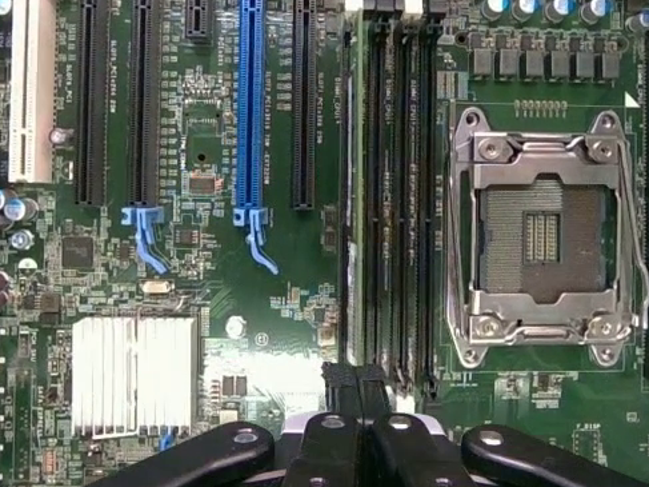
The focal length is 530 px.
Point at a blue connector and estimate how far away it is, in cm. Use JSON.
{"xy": [141, 218], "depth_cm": 19.1}
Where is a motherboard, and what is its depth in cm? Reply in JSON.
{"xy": [412, 118], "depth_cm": 20.9}
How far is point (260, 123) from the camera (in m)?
0.202
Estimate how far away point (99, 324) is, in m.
0.197
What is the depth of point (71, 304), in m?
0.204
